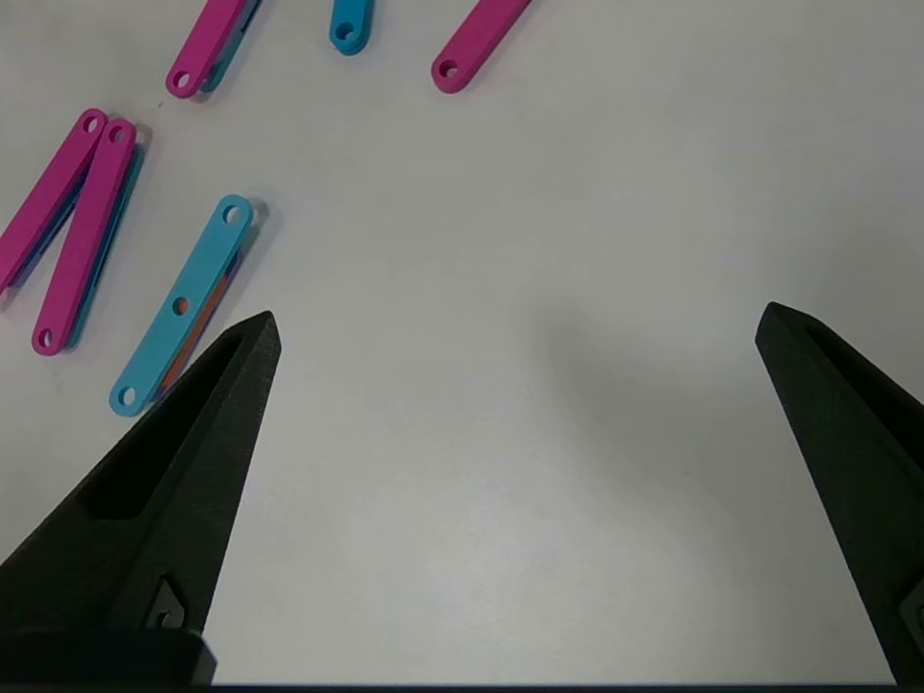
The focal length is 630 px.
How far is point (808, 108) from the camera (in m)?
0.247
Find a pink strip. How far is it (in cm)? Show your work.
Position in the image: (104, 179)
Edge pixels: (44, 354), (124, 120)
Size in the image = √((124 − 44)² + (354 − 120)²) = 247 px
Actual size ≈ 12.8 cm
Depth = focal length × actual size / size in the image = 630 × 12.8 / 247 = 32.6 cm
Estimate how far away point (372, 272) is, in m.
0.286
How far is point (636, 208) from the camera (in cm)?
25.9
